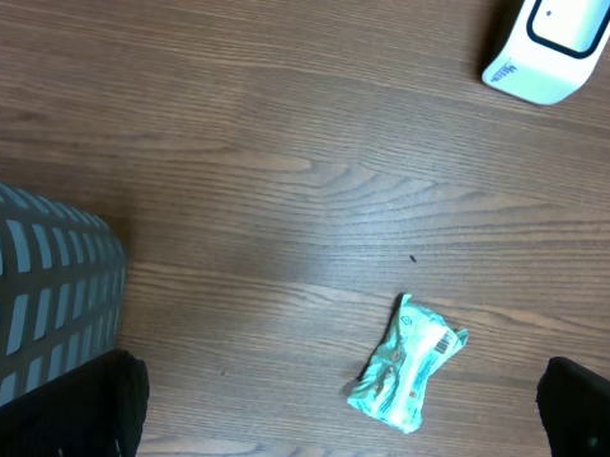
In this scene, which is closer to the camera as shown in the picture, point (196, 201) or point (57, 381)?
point (57, 381)

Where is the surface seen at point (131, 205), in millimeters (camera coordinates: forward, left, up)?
(405, 163, 22)

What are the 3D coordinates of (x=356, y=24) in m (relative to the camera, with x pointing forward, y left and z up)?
(0.417, -0.053, 0.208)

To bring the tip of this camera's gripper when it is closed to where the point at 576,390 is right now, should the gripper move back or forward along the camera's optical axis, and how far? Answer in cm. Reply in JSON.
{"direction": "back", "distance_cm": 1.7}

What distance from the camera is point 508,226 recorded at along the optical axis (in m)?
0.422

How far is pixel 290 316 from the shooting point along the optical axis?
1.345 ft

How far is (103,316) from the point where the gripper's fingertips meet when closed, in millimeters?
297

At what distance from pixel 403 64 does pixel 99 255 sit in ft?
1.089

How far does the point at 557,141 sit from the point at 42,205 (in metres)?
0.468

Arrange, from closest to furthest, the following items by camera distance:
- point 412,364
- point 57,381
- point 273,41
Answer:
point 57,381
point 412,364
point 273,41

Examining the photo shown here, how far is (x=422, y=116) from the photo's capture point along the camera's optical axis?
0.419 metres

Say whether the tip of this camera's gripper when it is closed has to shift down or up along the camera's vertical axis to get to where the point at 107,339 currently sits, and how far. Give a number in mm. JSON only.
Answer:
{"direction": "down", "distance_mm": 60}

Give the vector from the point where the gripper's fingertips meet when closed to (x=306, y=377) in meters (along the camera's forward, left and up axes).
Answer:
(0.315, 0.005, -0.114)

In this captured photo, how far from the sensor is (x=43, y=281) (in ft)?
0.715

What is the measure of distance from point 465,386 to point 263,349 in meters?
0.213

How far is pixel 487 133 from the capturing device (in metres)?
0.422

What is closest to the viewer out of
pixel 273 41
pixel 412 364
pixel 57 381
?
pixel 57 381

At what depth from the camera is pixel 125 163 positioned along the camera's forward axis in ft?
1.328

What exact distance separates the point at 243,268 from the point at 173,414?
155mm

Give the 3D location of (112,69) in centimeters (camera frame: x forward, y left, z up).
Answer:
(40.5, 18.1, 15.1)

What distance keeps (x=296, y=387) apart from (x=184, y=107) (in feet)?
0.968

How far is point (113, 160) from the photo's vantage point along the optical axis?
0.404 metres

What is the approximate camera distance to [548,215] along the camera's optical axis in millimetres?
424

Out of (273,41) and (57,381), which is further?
(273,41)

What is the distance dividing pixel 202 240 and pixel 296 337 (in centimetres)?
13.1

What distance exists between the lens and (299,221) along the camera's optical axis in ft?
1.350

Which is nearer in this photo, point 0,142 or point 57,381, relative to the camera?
point 57,381
